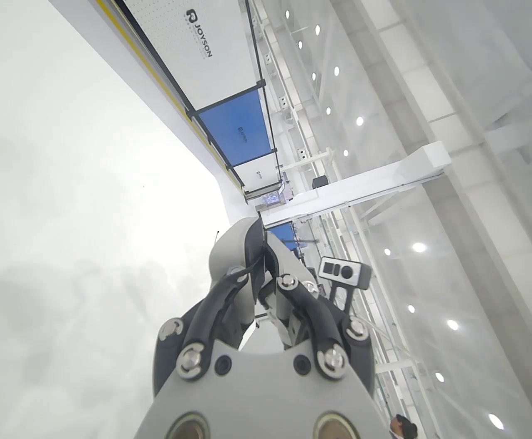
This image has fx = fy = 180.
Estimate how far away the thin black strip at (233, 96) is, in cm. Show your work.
Actual size ~ 68.8 cm
Endpoints: (193, 115), (265, 82)
Size in pixels = sqrt((265 - 193)**2 + (115 - 82)**2) = 79 px
Depth = focal length * actual size / size in pixels = 180 * 68.8 / 79 = 156.8 cm
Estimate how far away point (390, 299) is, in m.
4.047
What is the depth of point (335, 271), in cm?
28.2
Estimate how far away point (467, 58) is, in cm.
221.0
